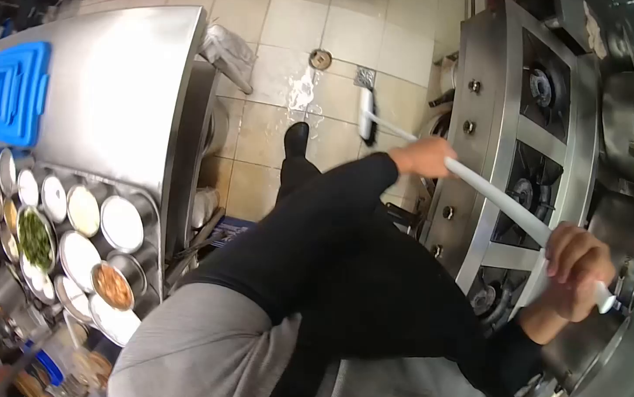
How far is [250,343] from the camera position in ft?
0.47

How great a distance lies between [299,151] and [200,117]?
0.62m

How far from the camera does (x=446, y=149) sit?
18.88 inches

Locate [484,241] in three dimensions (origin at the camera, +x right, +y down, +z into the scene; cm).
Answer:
(48.4, 12.1, 66.0)

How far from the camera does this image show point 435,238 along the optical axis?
87.4cm

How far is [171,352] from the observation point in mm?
120

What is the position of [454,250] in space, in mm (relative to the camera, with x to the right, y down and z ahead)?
(426, 157, 748)

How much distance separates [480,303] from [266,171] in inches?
45.02

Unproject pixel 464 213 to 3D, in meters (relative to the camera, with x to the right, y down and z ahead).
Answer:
(0.449, 0.044, 0.731)

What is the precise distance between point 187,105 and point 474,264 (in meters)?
0.93

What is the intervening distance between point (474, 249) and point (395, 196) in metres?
0.77

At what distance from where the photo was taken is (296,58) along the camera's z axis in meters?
1.19

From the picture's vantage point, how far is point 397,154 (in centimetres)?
46.6

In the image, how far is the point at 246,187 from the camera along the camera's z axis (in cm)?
134.2

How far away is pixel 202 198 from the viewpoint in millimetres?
1118

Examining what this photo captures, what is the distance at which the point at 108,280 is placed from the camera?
0.37 metres

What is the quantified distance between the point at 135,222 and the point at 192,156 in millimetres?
396

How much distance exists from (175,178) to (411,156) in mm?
616
